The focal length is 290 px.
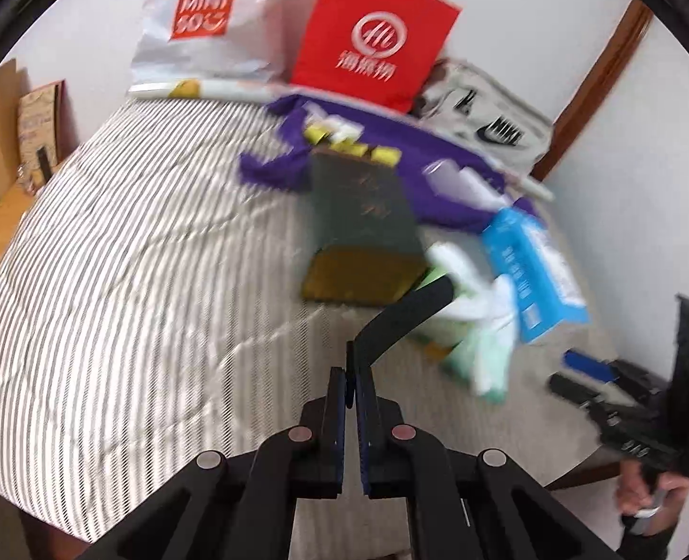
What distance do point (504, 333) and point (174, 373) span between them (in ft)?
0.88

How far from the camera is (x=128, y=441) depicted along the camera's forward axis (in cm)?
11.2

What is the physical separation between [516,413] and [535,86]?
0.79 meters

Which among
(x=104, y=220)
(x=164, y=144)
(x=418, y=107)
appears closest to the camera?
(x=104, y=220)

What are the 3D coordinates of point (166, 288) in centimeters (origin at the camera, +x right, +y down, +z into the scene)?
(-12.2, 0.4, 17.5)

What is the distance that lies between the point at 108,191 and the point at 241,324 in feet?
0.66

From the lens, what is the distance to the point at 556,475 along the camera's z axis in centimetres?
18.3

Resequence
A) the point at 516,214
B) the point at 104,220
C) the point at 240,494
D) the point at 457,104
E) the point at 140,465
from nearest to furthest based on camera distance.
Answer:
the point at 240,494, the point at 140,465, the point at 104,220, the point at 516,214, the point at 457,104

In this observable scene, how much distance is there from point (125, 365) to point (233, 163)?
225mm

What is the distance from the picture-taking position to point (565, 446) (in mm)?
206

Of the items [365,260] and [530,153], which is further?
[530,153]

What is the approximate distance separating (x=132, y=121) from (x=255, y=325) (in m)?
0.35

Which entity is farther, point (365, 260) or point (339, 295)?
point (339, 295)

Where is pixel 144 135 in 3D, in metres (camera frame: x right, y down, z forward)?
(-0.247, -0.184, 0.267)

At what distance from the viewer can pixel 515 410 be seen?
0.21 meters

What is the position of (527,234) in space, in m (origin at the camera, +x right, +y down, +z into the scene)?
(0.208, -0.056, 0.285)

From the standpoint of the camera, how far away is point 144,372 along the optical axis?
139 millimetres

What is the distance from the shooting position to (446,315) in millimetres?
202

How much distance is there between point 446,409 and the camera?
0.19 m

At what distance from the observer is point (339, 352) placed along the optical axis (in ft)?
0.63

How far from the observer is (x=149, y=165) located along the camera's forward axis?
0.24 metres

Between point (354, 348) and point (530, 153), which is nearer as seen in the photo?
point (354, 348)

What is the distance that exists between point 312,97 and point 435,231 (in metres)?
0.26
